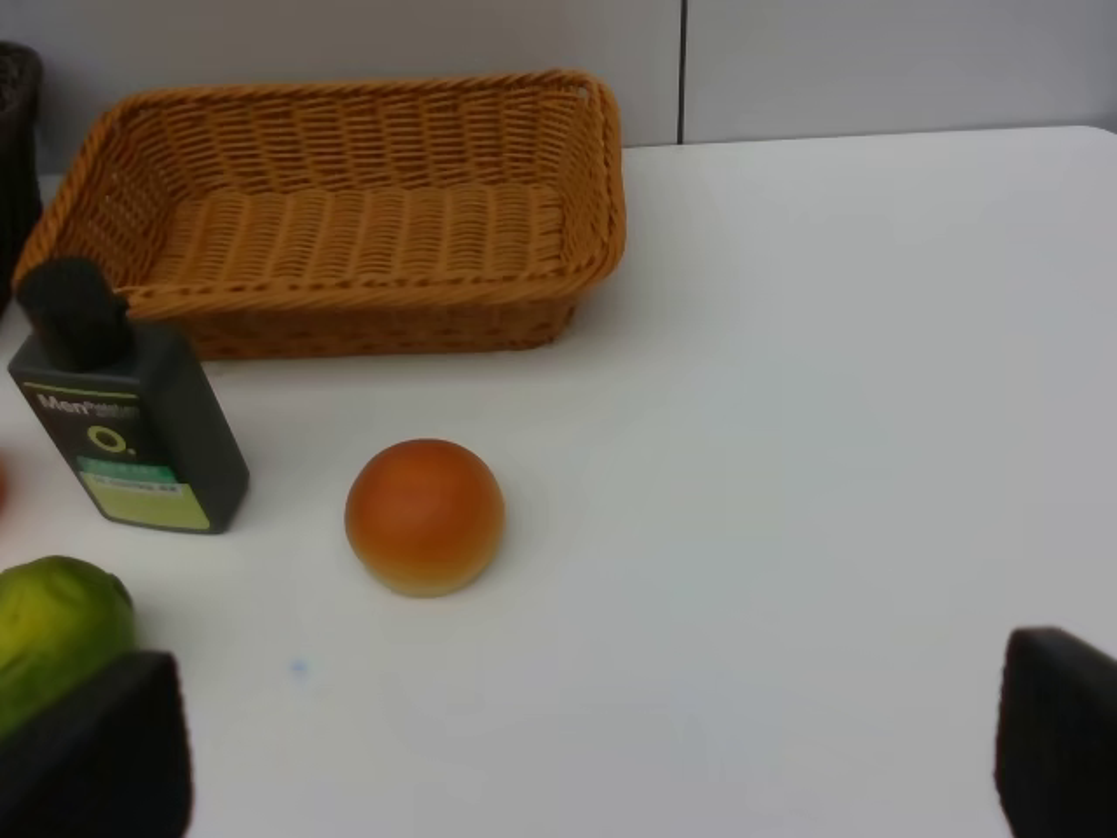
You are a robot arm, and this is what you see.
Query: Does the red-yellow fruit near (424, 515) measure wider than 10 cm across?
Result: no
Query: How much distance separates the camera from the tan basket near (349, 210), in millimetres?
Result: about 633 mm
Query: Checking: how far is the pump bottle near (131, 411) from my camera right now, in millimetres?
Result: about 408 mm
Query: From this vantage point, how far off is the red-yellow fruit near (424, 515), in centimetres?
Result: about 41.8 cm
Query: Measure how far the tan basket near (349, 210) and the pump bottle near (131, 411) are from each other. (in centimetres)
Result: about 26.0 cm
